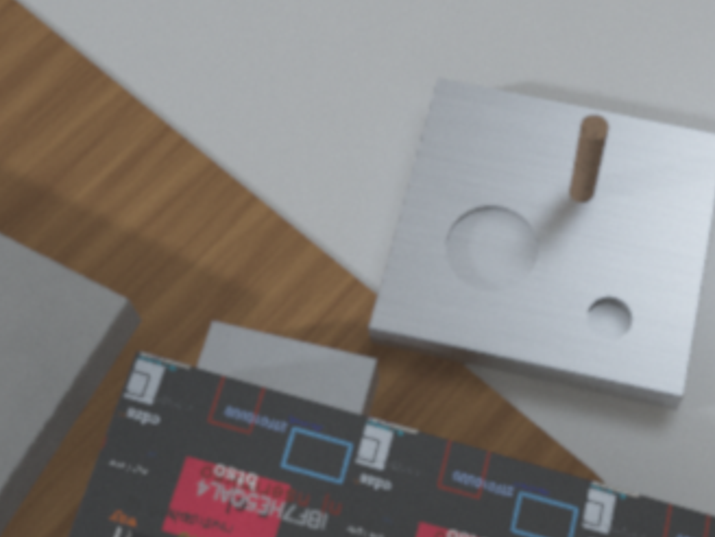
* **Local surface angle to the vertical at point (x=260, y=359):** 90 deg
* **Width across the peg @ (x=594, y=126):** 1 cm
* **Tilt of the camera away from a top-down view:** 22 deg
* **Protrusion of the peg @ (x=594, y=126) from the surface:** 5 cm
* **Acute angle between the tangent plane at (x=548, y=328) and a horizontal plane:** 0 deg
